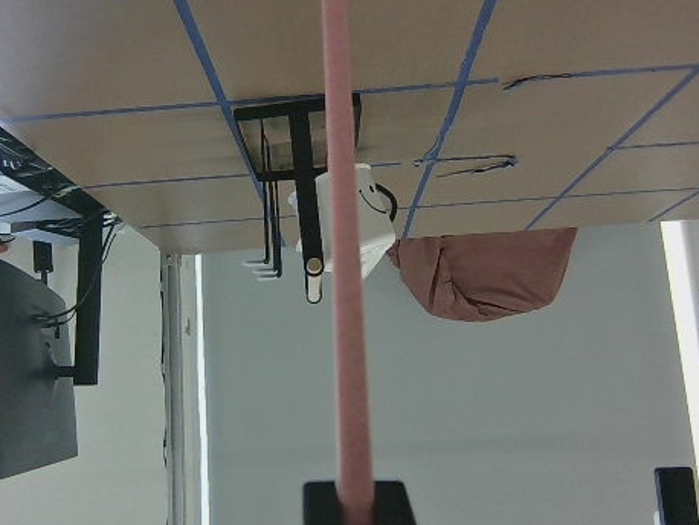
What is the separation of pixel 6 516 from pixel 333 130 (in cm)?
274.8

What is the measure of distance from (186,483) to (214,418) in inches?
40.99

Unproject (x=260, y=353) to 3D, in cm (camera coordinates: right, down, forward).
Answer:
(-32.2, 32.7, 252.5)

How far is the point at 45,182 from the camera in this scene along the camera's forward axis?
100.0 cm

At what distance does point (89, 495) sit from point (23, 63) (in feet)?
7.247

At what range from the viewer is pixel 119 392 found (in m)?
2.515

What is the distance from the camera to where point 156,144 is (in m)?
0.807

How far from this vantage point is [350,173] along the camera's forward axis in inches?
7.07

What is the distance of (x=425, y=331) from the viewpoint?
2.523 metres

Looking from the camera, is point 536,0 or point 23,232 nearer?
point 536,0

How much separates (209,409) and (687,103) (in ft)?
6.642

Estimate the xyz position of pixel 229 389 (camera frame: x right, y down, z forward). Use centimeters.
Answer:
(-43.0, 45.7, 251.0)

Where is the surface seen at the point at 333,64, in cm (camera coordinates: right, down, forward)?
(-0.4, -5.4, 19.3)

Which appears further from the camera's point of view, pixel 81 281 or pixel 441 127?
pixel 81 281

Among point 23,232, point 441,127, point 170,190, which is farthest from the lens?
point 23,232

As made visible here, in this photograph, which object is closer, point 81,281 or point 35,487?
point 81,281

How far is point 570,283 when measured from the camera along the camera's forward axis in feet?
8.261

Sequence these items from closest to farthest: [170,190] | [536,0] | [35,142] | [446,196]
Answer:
1. [536,0]
2. [35,142]
3. [170,190]
4. [446,196]

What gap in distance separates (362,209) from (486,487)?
1.953 m

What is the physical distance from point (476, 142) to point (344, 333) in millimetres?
771

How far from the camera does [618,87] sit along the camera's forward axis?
76.3cm

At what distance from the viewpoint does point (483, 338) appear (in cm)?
250.8

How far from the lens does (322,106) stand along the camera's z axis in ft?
2.358
